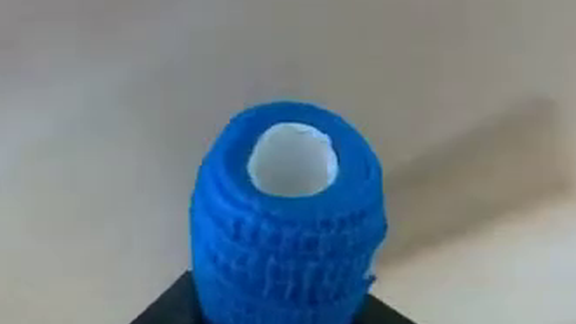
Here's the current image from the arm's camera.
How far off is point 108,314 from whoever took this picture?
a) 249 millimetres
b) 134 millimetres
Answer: b
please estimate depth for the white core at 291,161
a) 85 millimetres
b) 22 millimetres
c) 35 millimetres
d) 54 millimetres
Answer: a
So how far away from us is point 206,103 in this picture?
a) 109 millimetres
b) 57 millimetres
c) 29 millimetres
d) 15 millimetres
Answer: a
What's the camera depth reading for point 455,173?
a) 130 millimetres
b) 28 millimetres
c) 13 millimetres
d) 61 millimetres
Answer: a
